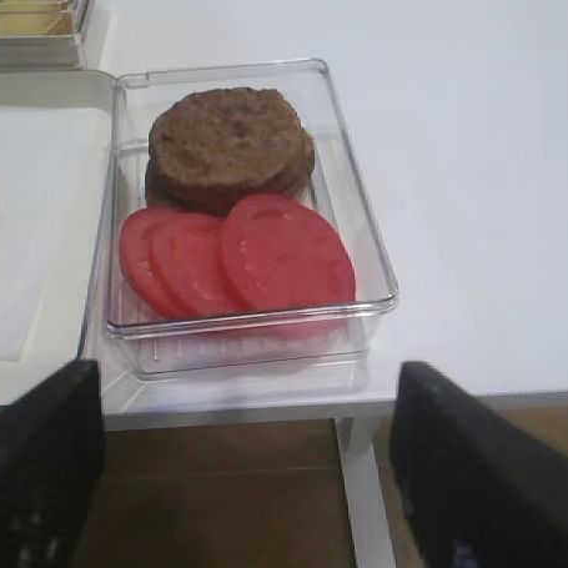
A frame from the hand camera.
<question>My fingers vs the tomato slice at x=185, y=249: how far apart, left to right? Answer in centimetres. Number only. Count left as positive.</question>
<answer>3.1</answer>
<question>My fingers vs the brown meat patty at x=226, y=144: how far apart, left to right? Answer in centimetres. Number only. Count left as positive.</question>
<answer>1.2</answer>
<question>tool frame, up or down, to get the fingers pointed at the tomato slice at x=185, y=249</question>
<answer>down</answer>
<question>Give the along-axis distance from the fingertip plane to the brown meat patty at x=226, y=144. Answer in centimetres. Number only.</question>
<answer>24.1</answer>
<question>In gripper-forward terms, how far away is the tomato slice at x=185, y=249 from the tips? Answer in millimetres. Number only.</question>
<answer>184</answer>
